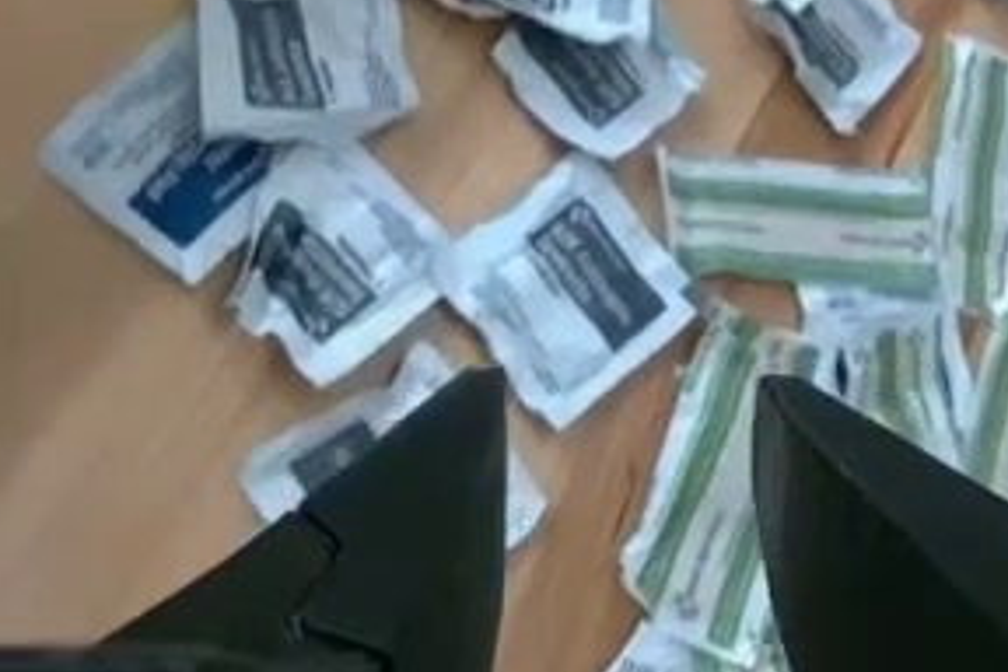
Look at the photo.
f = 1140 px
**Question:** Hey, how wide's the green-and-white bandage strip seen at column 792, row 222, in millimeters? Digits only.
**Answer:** 35

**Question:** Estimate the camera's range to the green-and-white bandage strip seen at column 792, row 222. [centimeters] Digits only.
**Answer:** 31.4

